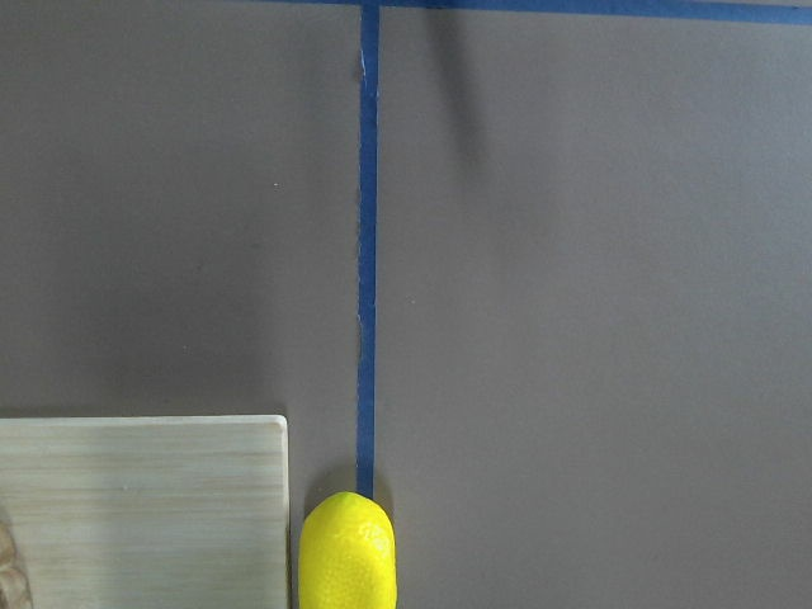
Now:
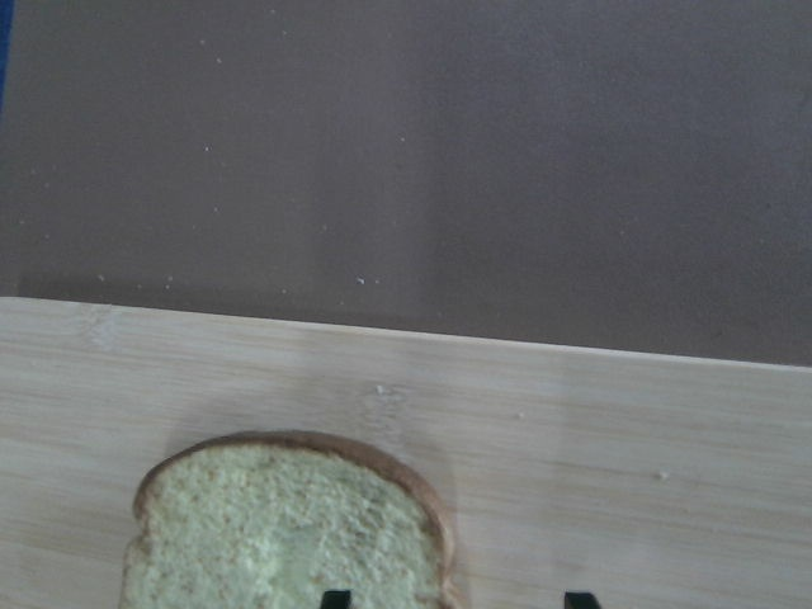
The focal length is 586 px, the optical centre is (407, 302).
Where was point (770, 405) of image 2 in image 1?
[178, 443]
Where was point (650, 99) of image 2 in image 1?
[114, 265]
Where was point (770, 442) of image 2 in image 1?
[180, 462]
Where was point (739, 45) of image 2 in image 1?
[162, 232]
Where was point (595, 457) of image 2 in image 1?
[88, 483]
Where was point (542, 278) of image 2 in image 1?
[61, 377]
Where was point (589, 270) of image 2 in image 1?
[88, 371]
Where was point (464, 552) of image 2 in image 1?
[20, 548]
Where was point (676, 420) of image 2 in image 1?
[130, 457]
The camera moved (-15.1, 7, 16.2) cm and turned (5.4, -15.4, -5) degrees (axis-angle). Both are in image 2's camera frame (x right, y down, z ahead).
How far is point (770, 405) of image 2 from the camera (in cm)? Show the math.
In image 1: (178, 443)
Lens distortion: small
With the camera's turn undone = (178, 443) rotated by (-5.4, 15.4, 5) degrees = (329, 478)
Shift in x = 329 - 770 = -441 px
Pixels from centre = 329 - 407 = -78 px
Depth = (focal length * move right - pixels from centre * move ahead) / shift = (586 * (-15.1) - (-78) * 16.2) / (-441) = (-8848.6 - (-1263.6)) / (-441) = -7585 / (-441) = 17.2 cm
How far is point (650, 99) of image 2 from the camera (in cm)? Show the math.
In image 1: (114, 265)
Lens distortion: small
With the camera's turn undone = (114, 265) rotated by (-5.4, 15.4, 5) degrees = (293, 305)
Shift in x = 293 - 650 = -357 px
Pixels from centre = 293 - 407 = -114 px
Depth = (focal length * move right - pixels from centre * move ahead) / shift = (586 * (-15.1) - (-114) * 16.2) / (-357) = (-8848.6 - (-1846.8)) / (-357) = -7001.8 / (-357) = 19.6 cm
